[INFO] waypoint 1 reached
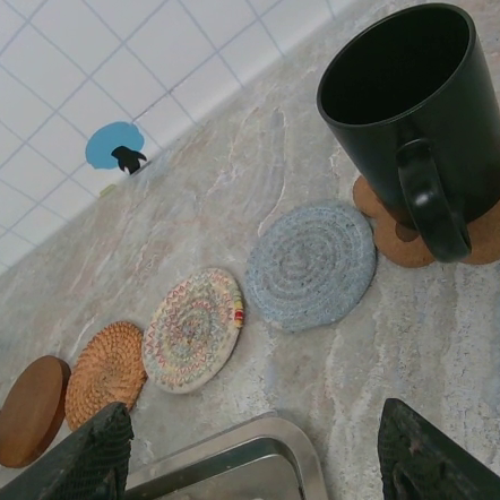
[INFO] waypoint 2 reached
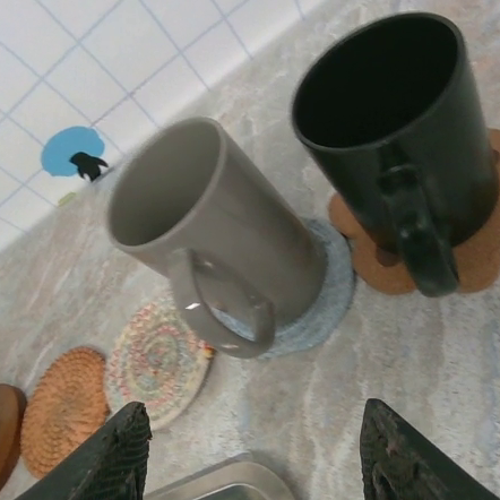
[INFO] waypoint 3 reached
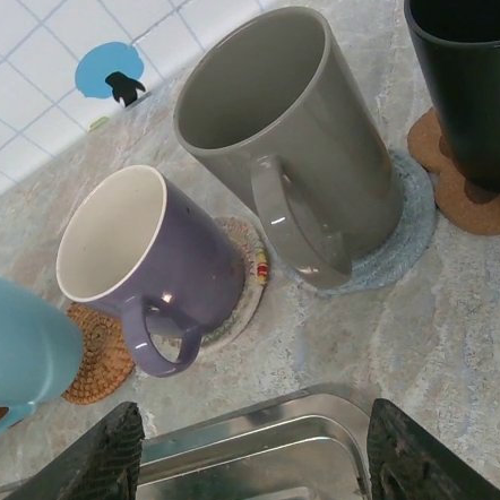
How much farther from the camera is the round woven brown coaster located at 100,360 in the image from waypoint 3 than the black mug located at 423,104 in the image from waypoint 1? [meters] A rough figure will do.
0.15 m

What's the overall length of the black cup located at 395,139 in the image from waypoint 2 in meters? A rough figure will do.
Around 0.12 m

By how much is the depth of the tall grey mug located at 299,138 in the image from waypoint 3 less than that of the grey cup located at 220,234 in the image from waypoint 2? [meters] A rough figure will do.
0.03 m

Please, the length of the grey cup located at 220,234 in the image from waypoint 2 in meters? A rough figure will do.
Around 0.13 m

